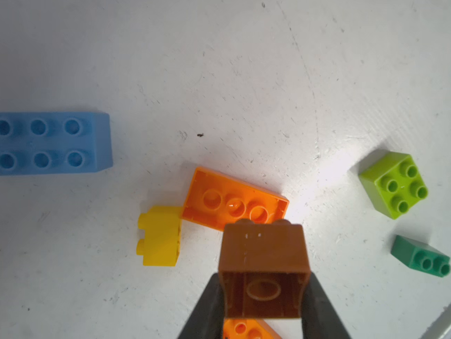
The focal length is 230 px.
Would a depth camera at this viewpoint give the yellow brick at column 159, row 235 a lesser depth reading than the brown square lego brick at column 263, row 257?
a. yes
b. no
b.
Between the brown square lego brick at column 263, row 257 and the yellow brick at column 159, row 235, which would max() with key set to pixel x return, the yellow brick at column 159, row 235 or the brown square lego brick at column 263, row 257?
a. the brown square lego brick
b. the yellow brick
a.
Put a dot at the midpoint of the yellow brick at column 159, row 235 and the brown square lego brick at column 263, row 257: is the brown square lego brick at column 263, row 257 to the dot's right or left?
a. left
b. right
b.
A time-of-flight sensor at the camera times light round trips. Which gives the shorter round trip: the brown square lego brick at column 263, row 257 or the yellow brick at column 159, row 235?
a. the brown square lego brick
b. the yellow brick
a.
